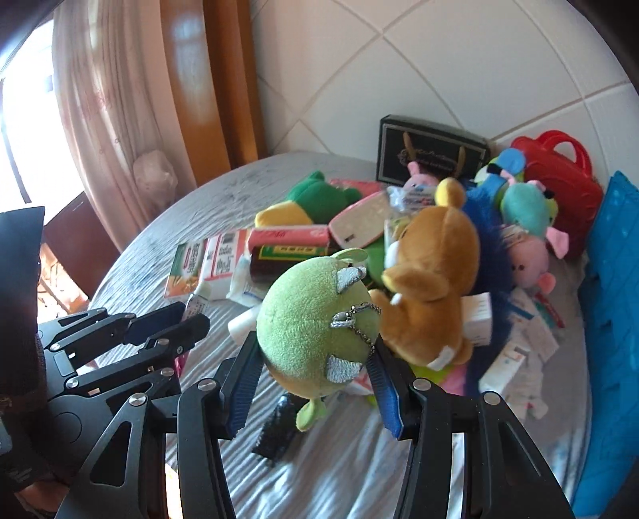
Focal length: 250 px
**Question:** Of pixel (218, 216) and the bear, which lies nearer to the camera? Answer 'NOT_FOUND' if you can't see it.
**Answer:** The bear.

**Question:** Which has the lower depth value, the green plush at (318, 323) or pixel (367, 83)? Answer 'NOT_FOUND' if you can't see it.
**Answer:** The green plush at (318, 323).

